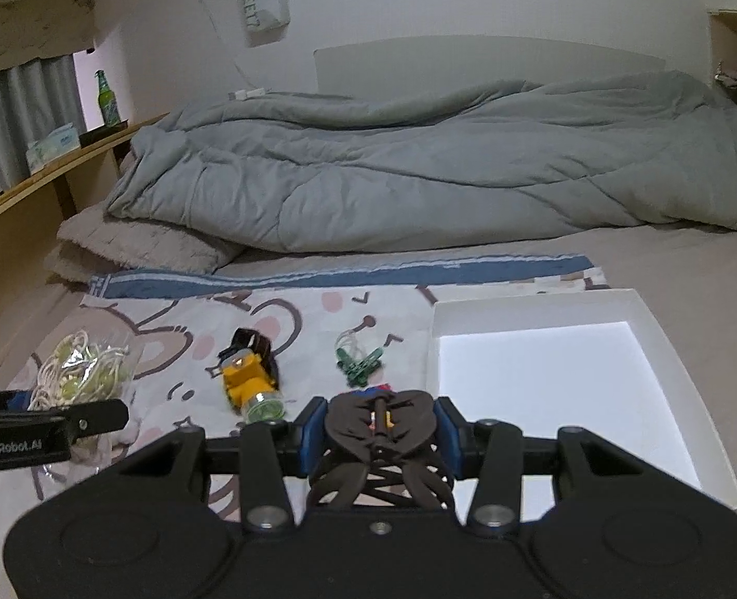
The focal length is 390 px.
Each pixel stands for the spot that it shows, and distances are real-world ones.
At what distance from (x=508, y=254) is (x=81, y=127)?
1455 millimetres

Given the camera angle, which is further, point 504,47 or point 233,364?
point 504,47

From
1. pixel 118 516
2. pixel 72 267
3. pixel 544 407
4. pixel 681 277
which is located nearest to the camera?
pixel 118 516

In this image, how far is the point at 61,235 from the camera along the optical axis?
0.66 meters

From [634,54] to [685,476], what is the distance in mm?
1257

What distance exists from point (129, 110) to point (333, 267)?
1.14 m

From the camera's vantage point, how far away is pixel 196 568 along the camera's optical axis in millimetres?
40

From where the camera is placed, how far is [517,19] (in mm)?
870

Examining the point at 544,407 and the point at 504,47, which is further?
the point at 504,47

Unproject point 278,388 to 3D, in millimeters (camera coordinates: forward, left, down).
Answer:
(454, 110, 107)

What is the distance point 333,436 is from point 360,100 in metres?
1.13

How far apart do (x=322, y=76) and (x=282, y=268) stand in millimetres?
701

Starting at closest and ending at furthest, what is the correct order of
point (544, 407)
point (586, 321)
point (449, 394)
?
point (544, 407) < point (449, 394) < point (586, 321)

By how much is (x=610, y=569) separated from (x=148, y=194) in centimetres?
82.0

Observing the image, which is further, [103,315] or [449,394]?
[103,315]

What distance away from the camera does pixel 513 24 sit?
2.892ft

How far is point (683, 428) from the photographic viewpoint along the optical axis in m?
0.28

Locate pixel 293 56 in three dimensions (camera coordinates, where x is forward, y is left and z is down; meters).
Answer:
(1.016, 0.240, -0.752)

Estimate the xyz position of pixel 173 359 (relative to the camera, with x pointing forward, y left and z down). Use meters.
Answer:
(0.519, 0.290, 0.087)

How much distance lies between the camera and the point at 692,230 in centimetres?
61.1

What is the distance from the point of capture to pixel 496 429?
8.9cm

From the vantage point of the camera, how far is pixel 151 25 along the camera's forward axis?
36.94 inches

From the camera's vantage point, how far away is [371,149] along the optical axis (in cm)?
76.9
